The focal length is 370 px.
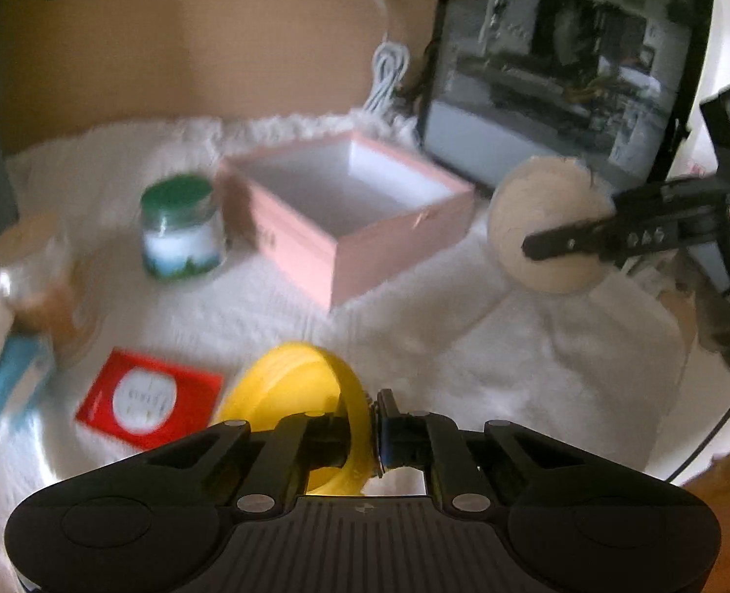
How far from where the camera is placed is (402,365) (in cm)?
26.7

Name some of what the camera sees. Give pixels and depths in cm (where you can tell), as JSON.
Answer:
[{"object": "pink box", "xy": [387, 250], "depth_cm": 30.8}, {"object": "dark glass case", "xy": [558, 74]}, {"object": "fluffy white blanket", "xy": [460, 358], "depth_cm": 27.7}, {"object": "blue-and-white pack", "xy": [15, 377]}, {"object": "green-lidded jar", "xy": [181, 230], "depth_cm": 26.1}, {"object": "red card", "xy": [147, 402], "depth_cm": 21.1}]

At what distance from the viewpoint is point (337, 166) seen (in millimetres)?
464

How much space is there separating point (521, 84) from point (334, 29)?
259mm

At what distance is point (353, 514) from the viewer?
0.06 m

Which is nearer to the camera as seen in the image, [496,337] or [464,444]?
[464,444]

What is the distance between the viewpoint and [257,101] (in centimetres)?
42.6

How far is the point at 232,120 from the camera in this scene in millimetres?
423

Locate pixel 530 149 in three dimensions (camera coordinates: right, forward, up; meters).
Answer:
(0.201, 0.394, 0.180)

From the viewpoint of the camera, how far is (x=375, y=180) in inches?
18.26

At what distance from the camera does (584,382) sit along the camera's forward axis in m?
0.27

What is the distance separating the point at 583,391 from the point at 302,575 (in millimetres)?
288

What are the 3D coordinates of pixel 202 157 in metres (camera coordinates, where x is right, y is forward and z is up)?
(-0.187, 0.380, 0.162)

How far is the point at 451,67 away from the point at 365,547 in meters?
0.54

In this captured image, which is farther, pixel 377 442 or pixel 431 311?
pixel 431 311

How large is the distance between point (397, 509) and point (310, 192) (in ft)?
1.38

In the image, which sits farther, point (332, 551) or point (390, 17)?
point (390, 17)

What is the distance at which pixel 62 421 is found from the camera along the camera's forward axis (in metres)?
0.18
